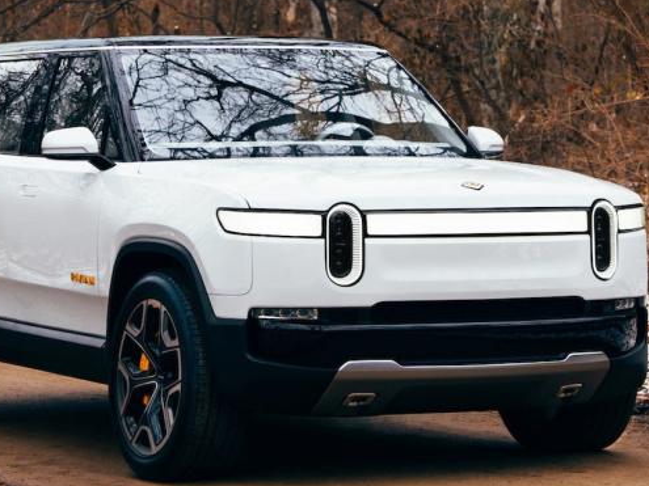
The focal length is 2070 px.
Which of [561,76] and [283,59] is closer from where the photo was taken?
[283,59]

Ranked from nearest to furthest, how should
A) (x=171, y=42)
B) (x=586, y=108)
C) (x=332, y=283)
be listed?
(x=332, y=283)
(x=171, y=42)
(x=586, y=108)

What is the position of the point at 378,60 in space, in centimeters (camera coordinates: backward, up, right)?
(-1017, 89, 26)

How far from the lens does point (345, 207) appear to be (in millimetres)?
8221

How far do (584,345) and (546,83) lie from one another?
26.7 ft

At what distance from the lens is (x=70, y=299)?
950 cm

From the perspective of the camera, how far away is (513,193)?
337 inches

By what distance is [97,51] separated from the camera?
973cm

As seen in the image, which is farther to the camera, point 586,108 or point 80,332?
point 586,108

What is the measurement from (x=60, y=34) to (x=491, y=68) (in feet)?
19.7

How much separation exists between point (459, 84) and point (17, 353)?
7.47 meters

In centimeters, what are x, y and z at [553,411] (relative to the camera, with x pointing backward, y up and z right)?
(-966, -78, 106)

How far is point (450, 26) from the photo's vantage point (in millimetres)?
16802

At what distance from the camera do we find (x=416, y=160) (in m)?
9.32

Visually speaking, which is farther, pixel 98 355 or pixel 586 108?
pixel 586 108

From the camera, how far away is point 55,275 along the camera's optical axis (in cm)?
958

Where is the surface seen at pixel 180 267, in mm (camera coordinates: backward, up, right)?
(-8662, -105, -604)

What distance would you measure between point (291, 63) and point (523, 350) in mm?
2081

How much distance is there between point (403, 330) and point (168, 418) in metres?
1.09

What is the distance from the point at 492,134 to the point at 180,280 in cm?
200

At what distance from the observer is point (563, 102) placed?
1594cm

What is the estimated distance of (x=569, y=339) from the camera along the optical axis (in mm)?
8638

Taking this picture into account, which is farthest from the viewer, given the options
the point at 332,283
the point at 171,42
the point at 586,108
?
the point at 586,108
